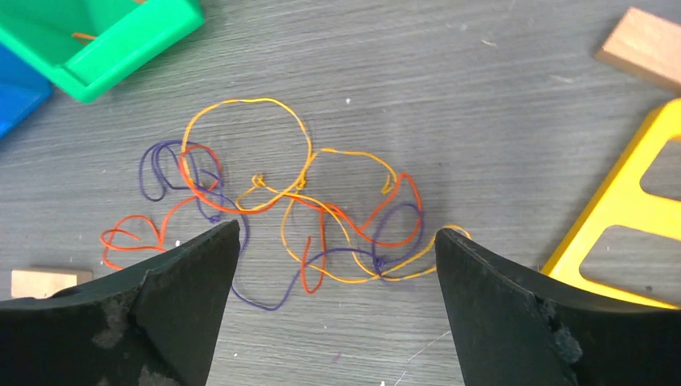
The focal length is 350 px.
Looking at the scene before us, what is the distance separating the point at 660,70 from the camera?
18.1 cm

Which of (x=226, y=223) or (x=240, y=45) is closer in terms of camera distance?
(x=226, y=223)

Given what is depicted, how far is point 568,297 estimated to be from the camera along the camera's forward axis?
0.242 ft

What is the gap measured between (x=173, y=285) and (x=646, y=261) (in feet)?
0.778

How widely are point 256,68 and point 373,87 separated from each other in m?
0.091

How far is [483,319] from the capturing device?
99 mm

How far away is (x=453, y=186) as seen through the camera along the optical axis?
22.1 cm

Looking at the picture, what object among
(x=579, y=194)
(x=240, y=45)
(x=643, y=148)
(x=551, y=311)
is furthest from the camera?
(x=240, y=45)

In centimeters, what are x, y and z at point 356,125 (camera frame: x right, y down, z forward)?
(0.9, -4.7, 23.8)

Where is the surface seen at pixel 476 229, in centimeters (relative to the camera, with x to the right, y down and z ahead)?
(8.4, 2.2, 21.7)

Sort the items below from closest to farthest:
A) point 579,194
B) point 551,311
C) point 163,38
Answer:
1. point 551,311
2. point 579,194
3. point 163,38

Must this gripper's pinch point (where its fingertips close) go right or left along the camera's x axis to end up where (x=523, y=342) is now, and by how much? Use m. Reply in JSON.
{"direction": "right", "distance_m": 0.044}

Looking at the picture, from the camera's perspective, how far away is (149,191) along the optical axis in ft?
0.927

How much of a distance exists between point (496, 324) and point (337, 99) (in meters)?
0.186

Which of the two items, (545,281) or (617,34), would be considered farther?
(617,34)

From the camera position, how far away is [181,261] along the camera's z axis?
10.0 cm

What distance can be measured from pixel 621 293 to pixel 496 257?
0.134 meters

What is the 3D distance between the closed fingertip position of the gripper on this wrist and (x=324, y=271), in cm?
10.1

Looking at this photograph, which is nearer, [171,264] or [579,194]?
[171,264]

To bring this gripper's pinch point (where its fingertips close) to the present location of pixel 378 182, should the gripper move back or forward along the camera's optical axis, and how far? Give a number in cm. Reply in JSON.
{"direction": "forward", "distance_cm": 8.4}

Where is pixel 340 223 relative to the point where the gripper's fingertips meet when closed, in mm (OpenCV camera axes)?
(1, 3, 91)

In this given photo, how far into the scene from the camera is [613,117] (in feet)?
0.649

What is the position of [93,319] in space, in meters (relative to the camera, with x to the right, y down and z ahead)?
(-0.046, 0.023, 0.063)

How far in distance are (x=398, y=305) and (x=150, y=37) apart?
251mm

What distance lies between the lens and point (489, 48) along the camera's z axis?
0.708ft

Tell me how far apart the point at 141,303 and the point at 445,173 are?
0.186 metres

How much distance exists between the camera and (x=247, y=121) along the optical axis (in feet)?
0.852
